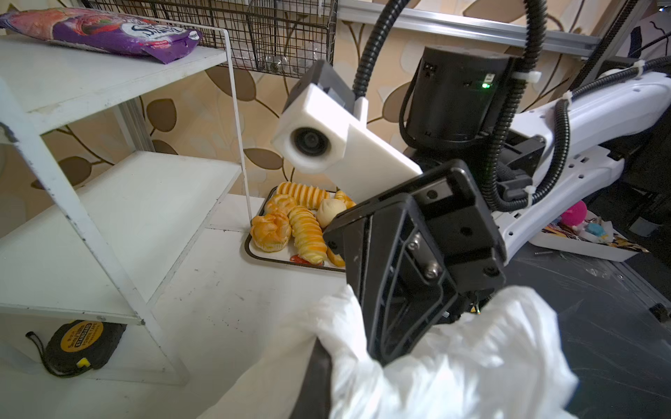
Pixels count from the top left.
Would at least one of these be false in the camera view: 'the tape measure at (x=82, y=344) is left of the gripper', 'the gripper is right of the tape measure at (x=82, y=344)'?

no

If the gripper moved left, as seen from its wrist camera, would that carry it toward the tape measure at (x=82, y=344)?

yes

